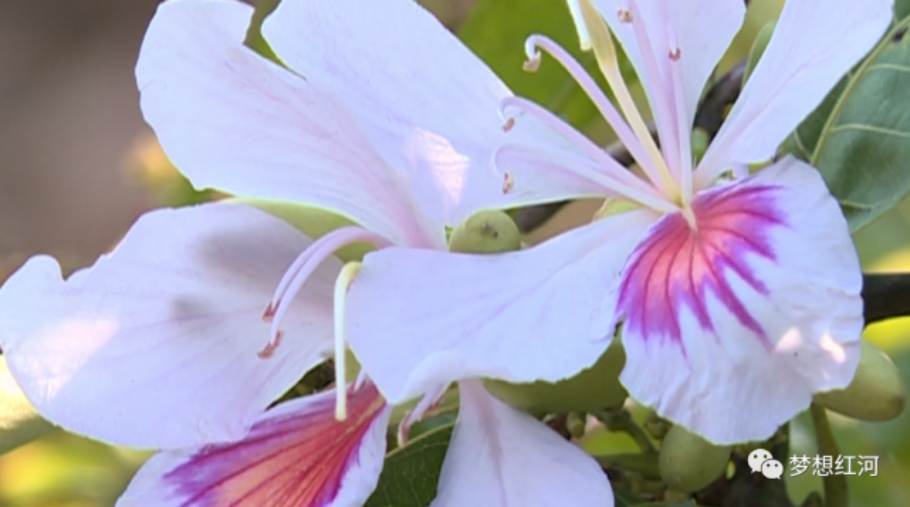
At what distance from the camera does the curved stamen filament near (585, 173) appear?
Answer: 268 millimetres.
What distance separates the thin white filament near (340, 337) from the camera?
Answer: 251 millimetres.
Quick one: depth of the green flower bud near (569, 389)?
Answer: 269 millimetres.
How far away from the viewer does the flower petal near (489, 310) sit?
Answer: 251 millimetres.
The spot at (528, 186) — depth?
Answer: 275 millimetres.
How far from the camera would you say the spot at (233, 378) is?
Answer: 273 millimetres.
